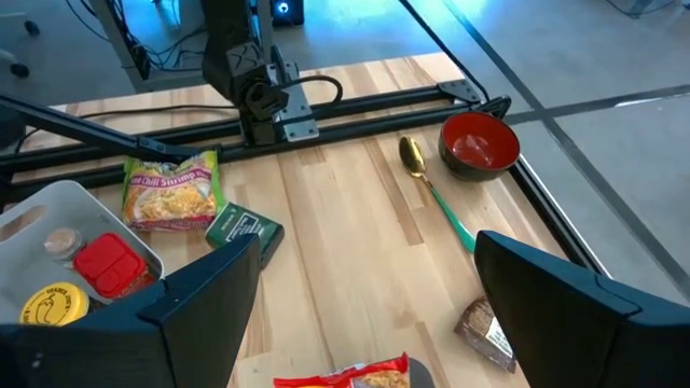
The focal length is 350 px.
- the camera and the surface at (417, 326) more than 0.2 meters apart? Reply YES or NO.
- YES.
- Compute the depth of the surface at (90, 112) in camera coordinates. (Unit: meters)
- 0.568 meters from the camera.
- Is the surface at (584, 38) more distant from the camera than 4.2 meters? Reply YES or NO.
- NO.
- Give me the range from the camera to the surface at (245, 91). (Unit: meters)
- Depth: 0.438 meters.
- How far apart are the surface at (90, 112) and the surface at (593, 371) in real space, point to point (meters)?
- About 0.702 meters.
